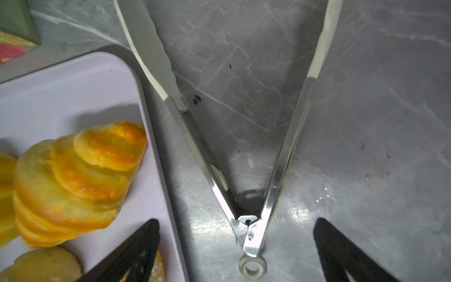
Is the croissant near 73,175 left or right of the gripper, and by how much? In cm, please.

Left by 11.5 centimetres.

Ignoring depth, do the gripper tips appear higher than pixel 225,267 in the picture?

Yes.

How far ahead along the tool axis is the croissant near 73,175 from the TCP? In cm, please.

2.8 centimetres.

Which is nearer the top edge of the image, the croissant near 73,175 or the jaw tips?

The croissant near 73,175.

